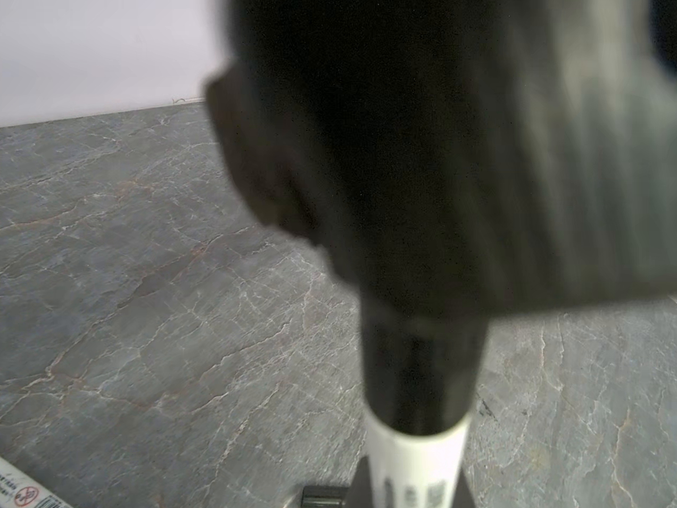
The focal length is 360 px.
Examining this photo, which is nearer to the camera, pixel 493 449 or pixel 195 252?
pixel 493 449

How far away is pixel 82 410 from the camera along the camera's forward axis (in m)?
0.245

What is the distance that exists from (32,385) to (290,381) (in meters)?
0.150

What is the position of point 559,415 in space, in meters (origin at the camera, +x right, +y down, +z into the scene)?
(0.196, 0.133, 0.284)

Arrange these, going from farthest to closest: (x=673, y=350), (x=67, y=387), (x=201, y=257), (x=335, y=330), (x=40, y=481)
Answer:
(x=673, y=350)
(x=201, y=257)
(x=335, y=330)
(x=67, y=387)
(x=40, y=481)

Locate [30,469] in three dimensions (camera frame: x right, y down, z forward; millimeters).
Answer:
(-164, 110, 223)

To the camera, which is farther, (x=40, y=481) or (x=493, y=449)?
(x=493, y=449)

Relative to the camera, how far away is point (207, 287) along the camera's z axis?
0.315 metres

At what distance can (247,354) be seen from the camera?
282 mm

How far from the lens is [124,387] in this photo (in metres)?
0.256

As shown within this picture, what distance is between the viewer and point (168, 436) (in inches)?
9.46

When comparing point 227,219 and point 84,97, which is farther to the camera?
point 84,97

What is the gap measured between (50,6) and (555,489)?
1.916 feet

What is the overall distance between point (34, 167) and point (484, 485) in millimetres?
446

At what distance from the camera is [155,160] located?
1.320 feet

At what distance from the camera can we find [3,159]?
36.6 centimetres

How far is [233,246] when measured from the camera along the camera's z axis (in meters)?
0.347

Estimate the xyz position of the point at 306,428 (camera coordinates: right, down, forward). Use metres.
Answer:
(-0.020, 0.114, 0.252)

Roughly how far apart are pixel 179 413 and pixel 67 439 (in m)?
0.056

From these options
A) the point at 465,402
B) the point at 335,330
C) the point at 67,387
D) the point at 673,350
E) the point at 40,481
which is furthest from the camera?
the point at 673,350

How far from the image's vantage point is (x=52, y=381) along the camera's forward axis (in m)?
0.254

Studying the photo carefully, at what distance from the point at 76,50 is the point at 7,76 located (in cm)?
6.1

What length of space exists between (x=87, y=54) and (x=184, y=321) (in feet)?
0.984
